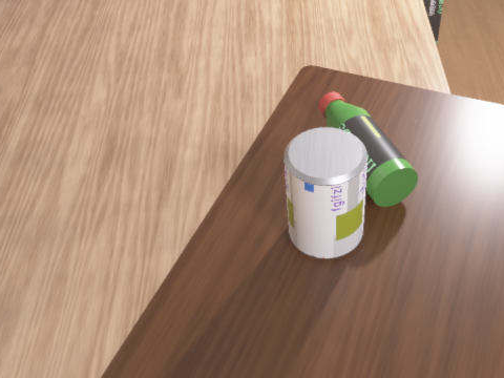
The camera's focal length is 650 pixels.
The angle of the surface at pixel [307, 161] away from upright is 90°.
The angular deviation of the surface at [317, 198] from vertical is 0°.
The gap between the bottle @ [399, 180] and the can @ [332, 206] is 17 mm.
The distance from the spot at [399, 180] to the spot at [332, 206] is 110 mm.
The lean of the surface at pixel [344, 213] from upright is 0°.
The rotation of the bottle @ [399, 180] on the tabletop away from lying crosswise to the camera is 69°.
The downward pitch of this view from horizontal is 46°.
